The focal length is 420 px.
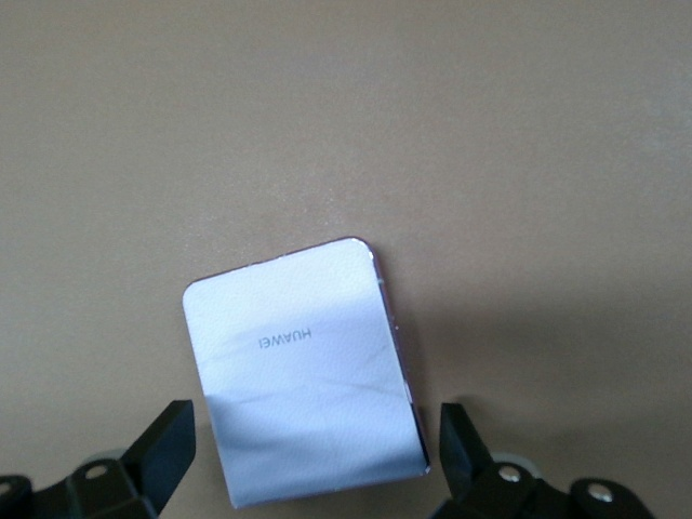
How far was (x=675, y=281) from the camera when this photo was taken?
149 millimetres

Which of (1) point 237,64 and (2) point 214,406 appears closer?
(2) point 214,406

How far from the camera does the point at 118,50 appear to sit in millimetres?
183

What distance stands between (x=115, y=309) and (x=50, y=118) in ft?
0.302

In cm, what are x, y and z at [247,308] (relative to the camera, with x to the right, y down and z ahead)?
(-3.6, 1.7, 14.6)

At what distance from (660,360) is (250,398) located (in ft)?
0.478

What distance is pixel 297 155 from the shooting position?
17.0cm

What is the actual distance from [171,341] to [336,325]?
7.7 cm

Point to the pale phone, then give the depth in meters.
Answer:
[306, 366], 0.142 meters

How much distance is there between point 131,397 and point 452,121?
173 millimetres

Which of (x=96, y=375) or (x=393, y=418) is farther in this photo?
(x=96, y=375)

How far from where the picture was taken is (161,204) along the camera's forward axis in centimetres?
17.7

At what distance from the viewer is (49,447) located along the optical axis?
17.8cm

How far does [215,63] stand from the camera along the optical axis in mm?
177

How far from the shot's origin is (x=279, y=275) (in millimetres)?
145

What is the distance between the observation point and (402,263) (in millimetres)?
162

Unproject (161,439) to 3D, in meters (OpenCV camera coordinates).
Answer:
(-0.056, 0.053, 0.123)

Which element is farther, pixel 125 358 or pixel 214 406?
pixel 125 358
